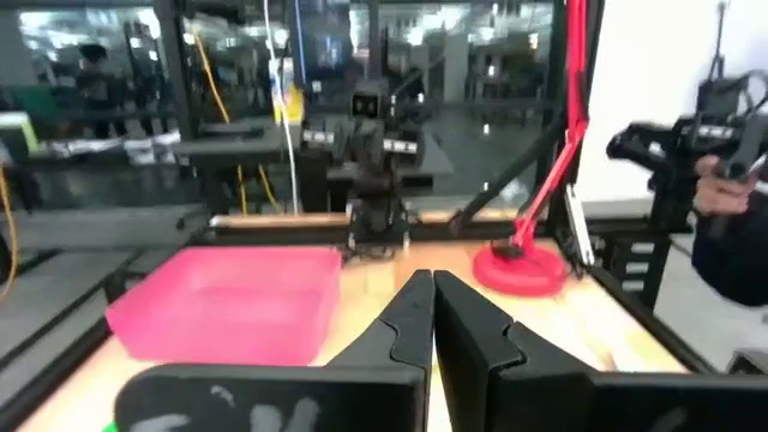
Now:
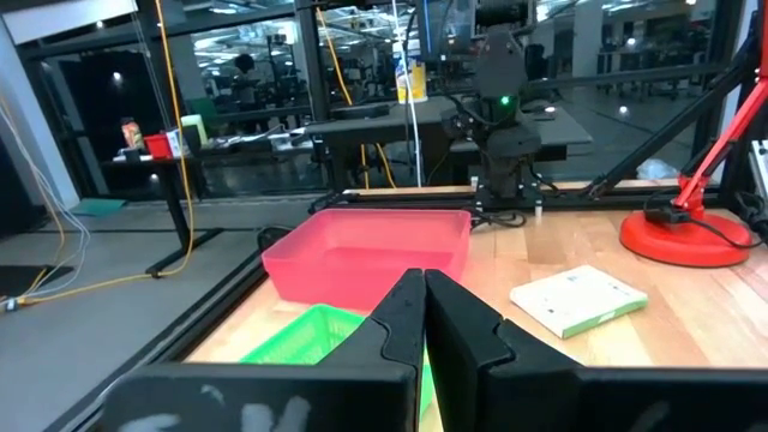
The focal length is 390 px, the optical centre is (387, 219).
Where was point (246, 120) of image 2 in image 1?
[95, 119]
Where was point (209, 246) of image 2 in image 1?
[40, 272]
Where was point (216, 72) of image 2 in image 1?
[53, 58]
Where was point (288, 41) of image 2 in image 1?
[152, 34]
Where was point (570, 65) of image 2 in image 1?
[442, 89]
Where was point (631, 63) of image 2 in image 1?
[491, 91]
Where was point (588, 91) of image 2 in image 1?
[457, 114]
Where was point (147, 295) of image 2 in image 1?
out of view
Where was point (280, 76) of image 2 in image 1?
[141, 71]
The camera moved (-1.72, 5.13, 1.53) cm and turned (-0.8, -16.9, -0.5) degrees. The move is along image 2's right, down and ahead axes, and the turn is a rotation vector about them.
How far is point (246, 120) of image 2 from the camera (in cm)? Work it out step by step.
In image 1: (95, 119)
Lens distortion: small
With the camera's turn undone = (95, 119) rotated by (0.8, 16.9, 0.5) degrees = (246, 127)
Parallax in y = 127 - 120 = 7 px, too small to triangulate
Depth by eye ≈ 357.0 cm
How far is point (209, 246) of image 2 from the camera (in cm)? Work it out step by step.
In image 1: (40, 272)
Lens distortion: small
With the camera's turn undone = (40, 272) rotated by (0.8, 16.9, 0.5) degrees = (207, 255)
Parallax in y = 255 - 246 = 9 px, too small to triangulate
Depth by eye ≈ 289.1 cm
